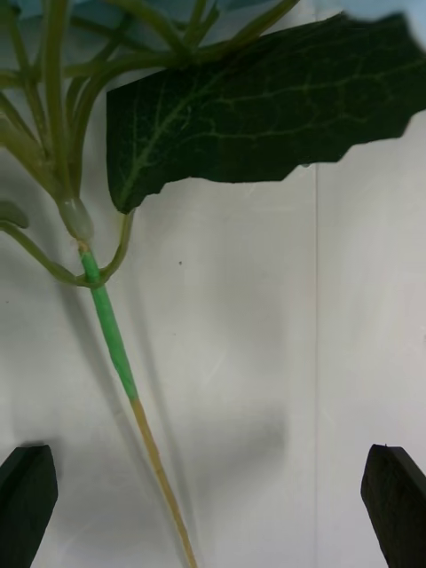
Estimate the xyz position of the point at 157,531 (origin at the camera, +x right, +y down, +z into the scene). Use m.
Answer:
(-0.019, 0.089, 0.123)

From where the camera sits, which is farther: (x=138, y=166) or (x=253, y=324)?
(x=253, y=324)

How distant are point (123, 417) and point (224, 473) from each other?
0.151 ft

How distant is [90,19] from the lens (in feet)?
0.239

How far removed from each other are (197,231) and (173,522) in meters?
0.105

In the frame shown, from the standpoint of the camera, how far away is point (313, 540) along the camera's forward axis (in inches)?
5.97

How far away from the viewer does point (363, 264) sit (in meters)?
0.120

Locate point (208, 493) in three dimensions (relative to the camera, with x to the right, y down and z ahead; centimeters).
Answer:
(-0.1, 7.7, 12.6)

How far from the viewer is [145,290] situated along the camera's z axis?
0.099 metres

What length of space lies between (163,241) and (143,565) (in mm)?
119

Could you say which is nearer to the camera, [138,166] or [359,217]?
[138,166]

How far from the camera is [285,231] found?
107 mm

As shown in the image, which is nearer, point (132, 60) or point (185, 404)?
point (132, 60)

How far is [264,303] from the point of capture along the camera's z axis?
0.112m

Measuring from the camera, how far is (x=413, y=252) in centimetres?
12.5

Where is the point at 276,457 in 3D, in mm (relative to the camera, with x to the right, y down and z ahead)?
(25, 66, 131)

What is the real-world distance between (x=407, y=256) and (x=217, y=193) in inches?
2.98

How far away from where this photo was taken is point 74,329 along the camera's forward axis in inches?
3.76

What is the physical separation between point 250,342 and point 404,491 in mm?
55

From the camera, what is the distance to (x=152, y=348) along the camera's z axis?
4.09 inches

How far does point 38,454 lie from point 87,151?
0.083 metres
